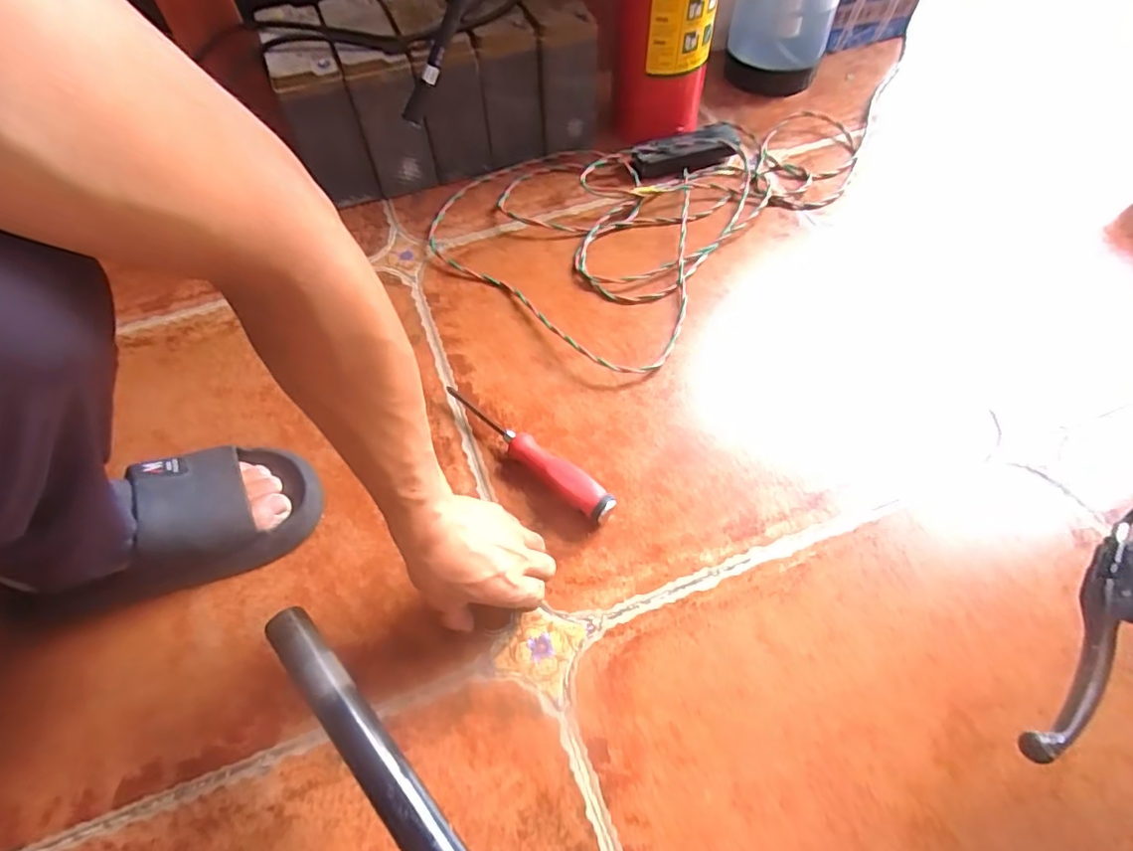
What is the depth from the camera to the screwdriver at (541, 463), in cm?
55.1
